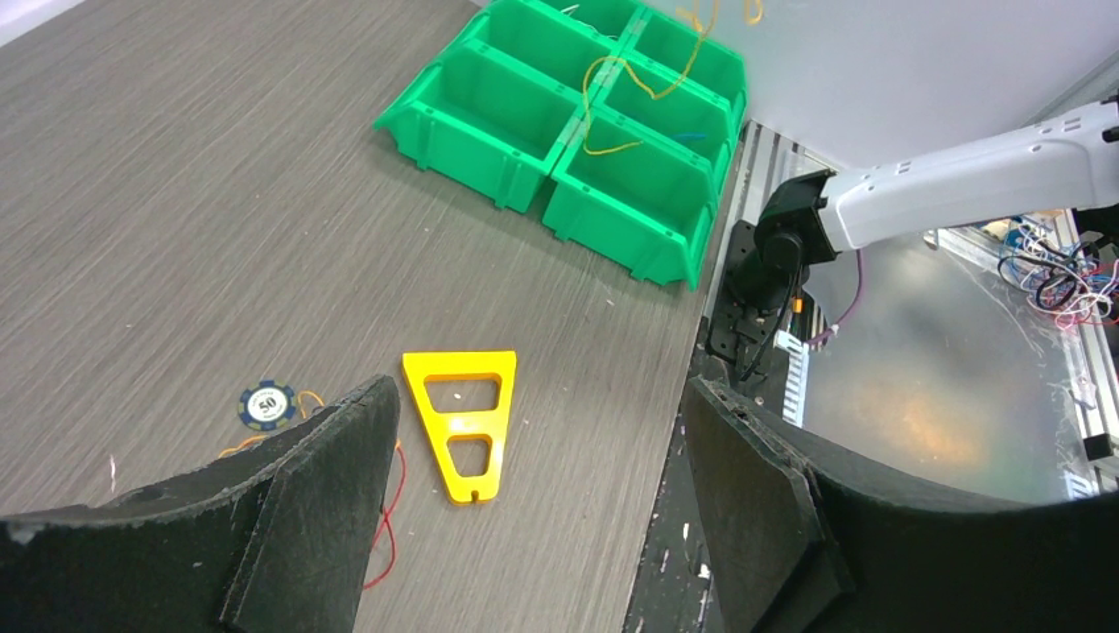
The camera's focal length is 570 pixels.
Can you estimate how wide the blue-rimmed chip @ 265,408 actually is? (in millimeters) Digits only. 42
